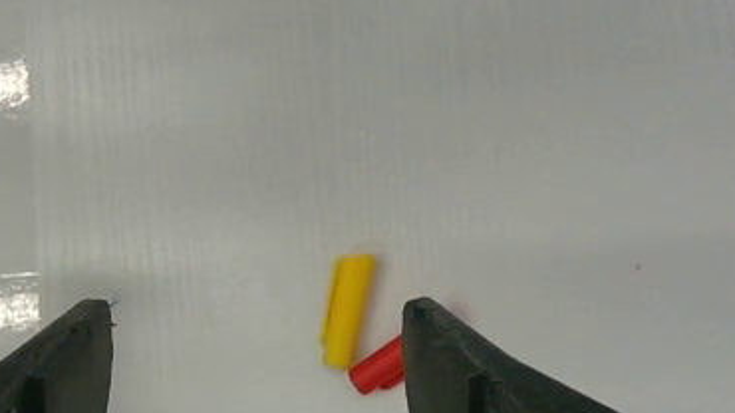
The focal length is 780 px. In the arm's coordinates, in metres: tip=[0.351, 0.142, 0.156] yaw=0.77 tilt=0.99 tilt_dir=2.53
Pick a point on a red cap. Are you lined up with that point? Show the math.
Red cap: pixel (378, 372)
Going straight down, the gripper lands at: (362, 303)
Offset right in the picture ≈ 0.005 m
Offset up in the picture ≈ -0.024 m
Picture right, in the arm's axes = (cos(yaw), sin(yaw)) = (cos(0.77), sin(0.77)) = (0.718, 0.696)
Picture up, in the arm's axes = (-sin(yaw), cos(yaw)) = (-0.696, 0.718)
Move = offset right × picture right + offset up × picture up = 0.005 × (0.718, 0.696) + (-0.024) × (-0.696, 0.718) = (0.020, -0.014) m
Target = tip + move = (0.351, 0.142) + (0.020, -0.014) = (0.371, 0.128) m
Length of the move = √(0.020² + (-0.014)²) = 0.024 m
Lined up (within 0.02 m)? 0.024 ≥ 0.02, so no
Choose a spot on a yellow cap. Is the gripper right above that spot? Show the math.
Yellow cap: pixel (352, 273)
Going straight down, the gripper lands at: (362, 303)
Offset right in the picture ≈ -0.004 m
Offset up in the picture ≈ 0.011 m
Picture right, in the arm's axes = (cos(yaw), sin(yaw)) = (cos(0.77), sin(0.77)) = (0.718, 0.696)
Picture up, in the arm's axes = (-sin(yaw), cos(yaw)) = (-0.696, 0.718)
Move = offset right × picture right + offset up × picture up = -0.004 × (0.718, 0.696) + 0.011 × (-0.696, 0.718) = (-0.011, 0.005) m
Target = tip + move = (0.351, 0.142) + (-0.011, 0.005) = (0.340, 0.147) m
Length of the move = √((-0.011)² + 0.005²) = 0.012 m
Lined up (within 0.02 m)? 0.012 < 0.02, so yes
